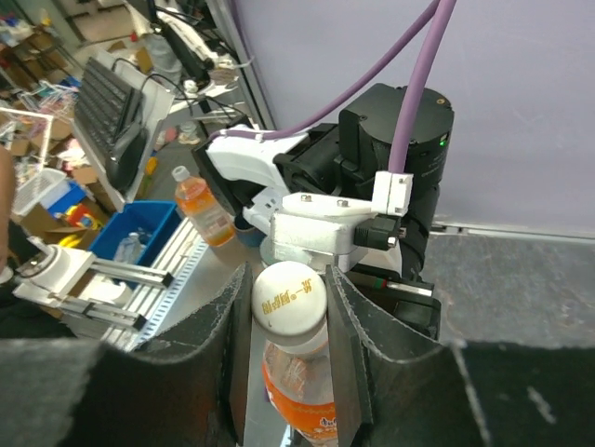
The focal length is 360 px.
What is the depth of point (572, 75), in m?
0.49
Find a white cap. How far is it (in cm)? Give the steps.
Position in the image: (288, 291)
Edges: (289, 261), (289, 346)
Size in pixels = 346 - 261 = 85 px
Physical size ≈ 3.2 cm
Depth = focal length × physical size / size in pixels = 360 × 3.2 / 85 = 13.6 cm
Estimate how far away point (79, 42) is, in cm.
464.0
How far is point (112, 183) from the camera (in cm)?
54.0
